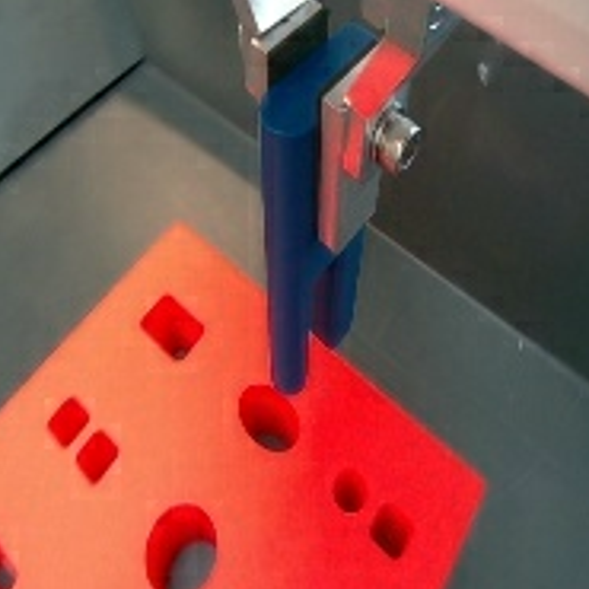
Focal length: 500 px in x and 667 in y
Can you measure the surface at (246, 183) to the surface at (170, 157) in centimetres? No need to be exact.
7

Guess how far the surface at (170, 157) is from the lens. Answer in centimetres. No need to be exact.
44

dist the surface at (281, 526) to the surface at (65, 97) in centimetres? No need to be exact.
37

Estimate depth: the surface at (246, 183). Answer in centimetres. No need to be exact.
43

In this image, which is closer: the surface at (332, 68) or the surface at (65, 97)?
surface at (332, 68)

How far does the surface at (84, 440) sit from the surface at (332, 68) in centimetres? No need to be exact.
21

what depth is the surface at (243, 7) at
Answer in centimetres. No need to be exact.
12

What is the distance between the camera and the surface at (281, 526) in centimetres? No need to be exact.
25

